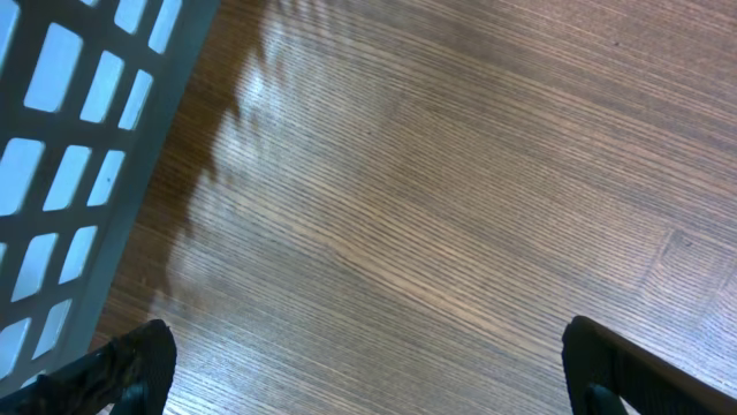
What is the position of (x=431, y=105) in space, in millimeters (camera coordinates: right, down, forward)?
(34, -57, 208)

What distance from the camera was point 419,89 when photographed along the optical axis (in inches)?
8.19

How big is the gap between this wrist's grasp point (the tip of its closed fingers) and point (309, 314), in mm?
127

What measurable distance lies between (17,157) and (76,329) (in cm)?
12.1

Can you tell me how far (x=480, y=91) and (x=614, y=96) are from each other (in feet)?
0.237

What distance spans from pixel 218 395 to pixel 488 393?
157 millimetres

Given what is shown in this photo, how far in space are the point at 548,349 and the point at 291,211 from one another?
16.3 cm

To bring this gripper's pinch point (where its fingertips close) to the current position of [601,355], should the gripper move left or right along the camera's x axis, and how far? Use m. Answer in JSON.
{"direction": "right", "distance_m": 0.050}

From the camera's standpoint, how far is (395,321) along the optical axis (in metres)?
0.211

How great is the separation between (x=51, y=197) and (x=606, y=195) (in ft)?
0.838

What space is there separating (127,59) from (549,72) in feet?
0.669

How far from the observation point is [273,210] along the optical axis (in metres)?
0.214

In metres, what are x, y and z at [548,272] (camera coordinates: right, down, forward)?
(0.099, 0.035, 0.206)

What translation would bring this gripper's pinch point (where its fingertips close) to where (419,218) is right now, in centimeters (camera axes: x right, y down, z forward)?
(2.9, -2.8, 11.4)

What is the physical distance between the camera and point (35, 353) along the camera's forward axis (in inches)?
6.42

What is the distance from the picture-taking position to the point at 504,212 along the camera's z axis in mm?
207

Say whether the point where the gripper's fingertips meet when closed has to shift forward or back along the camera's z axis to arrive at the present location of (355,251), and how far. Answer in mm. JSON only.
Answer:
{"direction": "forward", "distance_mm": 117}

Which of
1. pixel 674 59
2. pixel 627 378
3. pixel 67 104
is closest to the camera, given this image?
pixel 627 378

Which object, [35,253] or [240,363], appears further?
[240,363]

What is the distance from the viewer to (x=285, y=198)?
214 mm

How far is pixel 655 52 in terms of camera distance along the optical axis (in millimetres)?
200

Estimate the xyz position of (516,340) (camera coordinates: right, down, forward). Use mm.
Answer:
(82, 74, 208)

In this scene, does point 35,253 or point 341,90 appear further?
point 341,90

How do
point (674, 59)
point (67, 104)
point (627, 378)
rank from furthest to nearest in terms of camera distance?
point (674, 59) → point (67, 104) → point (627, 378)

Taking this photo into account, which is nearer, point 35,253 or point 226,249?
point 35,253

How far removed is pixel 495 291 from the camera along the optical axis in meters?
0.208

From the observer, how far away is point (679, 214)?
0.660 ft
